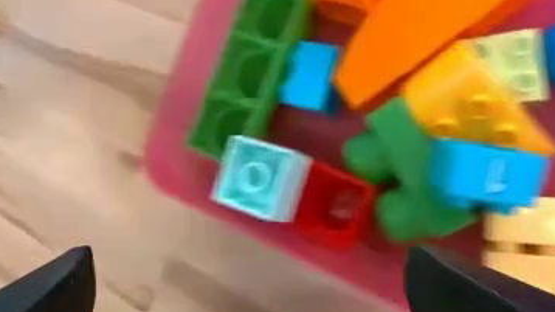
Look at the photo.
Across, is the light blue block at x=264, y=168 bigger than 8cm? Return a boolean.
false

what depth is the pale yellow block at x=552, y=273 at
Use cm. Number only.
19.8

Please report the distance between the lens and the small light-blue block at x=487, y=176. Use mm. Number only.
181

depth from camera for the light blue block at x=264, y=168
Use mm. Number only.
224

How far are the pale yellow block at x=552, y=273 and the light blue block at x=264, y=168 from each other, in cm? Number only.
12.3

